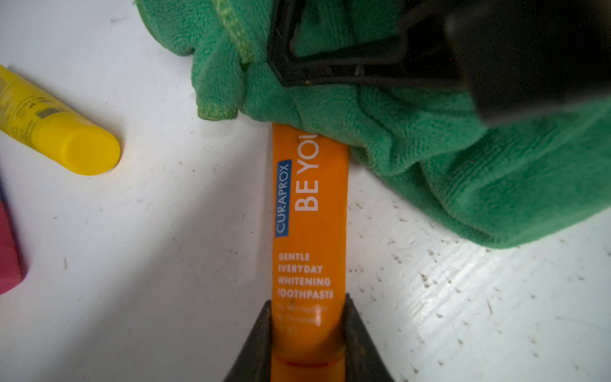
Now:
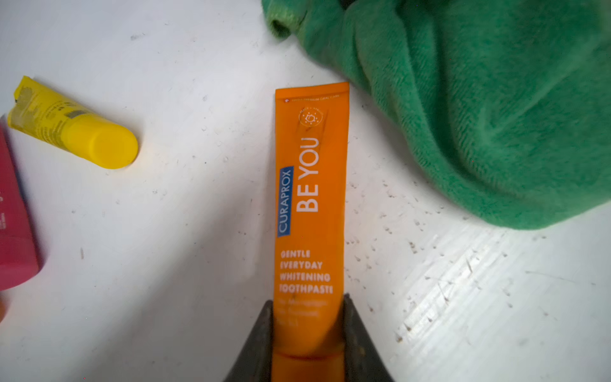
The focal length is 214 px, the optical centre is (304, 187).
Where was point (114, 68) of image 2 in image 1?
[93, 57]
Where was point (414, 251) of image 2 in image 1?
[426, 285]
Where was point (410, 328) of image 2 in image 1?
[417, 371]
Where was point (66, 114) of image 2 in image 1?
[37, 112]
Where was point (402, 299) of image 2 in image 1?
[410, 337]
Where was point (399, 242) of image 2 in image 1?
[409, 273]
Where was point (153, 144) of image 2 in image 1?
[137, 146]
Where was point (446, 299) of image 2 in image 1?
[460, 341]
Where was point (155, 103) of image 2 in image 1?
[138, 99]
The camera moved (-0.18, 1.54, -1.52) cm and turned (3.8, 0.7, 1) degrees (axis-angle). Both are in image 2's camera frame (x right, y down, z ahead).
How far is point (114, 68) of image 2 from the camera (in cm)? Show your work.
In image 1: (93, 57)
Lens distortion: small, but non-square pixels can throw off triangulation
Depth by eye ~ 17.7 cm
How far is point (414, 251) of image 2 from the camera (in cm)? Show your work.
In image 1: (426, 285)
Lens distortion: small, but non-square pixels can throw off triangulation
Depth by eye ~ 10.6 cm
